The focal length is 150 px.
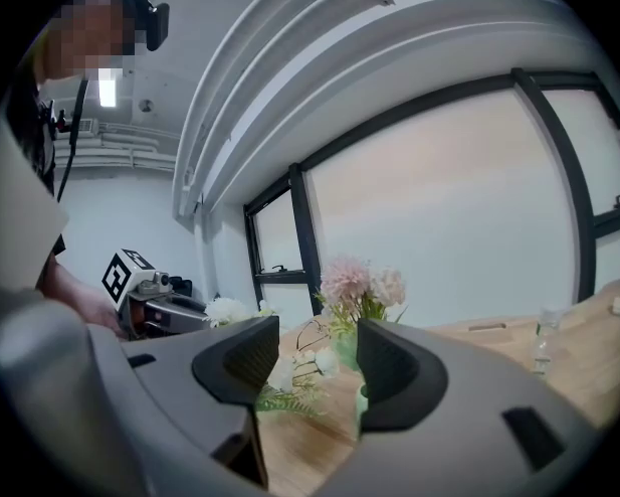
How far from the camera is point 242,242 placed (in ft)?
5.511

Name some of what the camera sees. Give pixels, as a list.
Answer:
- pale green vase (345,351)

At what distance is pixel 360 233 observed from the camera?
921mm

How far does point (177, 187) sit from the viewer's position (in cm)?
126.8

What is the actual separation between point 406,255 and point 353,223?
1.233 ft

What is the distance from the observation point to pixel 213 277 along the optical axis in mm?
1943

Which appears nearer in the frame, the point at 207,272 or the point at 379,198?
the point at 379,198

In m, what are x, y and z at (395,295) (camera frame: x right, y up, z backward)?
(0.081, -0.045, -0.129)

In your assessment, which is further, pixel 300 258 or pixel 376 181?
pixel 300 258

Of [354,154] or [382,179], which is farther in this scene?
[354,154]

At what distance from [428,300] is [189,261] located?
2819 mm

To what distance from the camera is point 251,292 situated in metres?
1.659

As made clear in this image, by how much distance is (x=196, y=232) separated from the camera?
5.995ft

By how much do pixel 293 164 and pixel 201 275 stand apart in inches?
71.12

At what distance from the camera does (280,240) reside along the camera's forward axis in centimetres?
140.5

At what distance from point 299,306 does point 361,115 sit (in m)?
1.463

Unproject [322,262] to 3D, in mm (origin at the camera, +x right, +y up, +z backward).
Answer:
(91, -102, -1134)

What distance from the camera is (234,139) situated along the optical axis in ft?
3.305
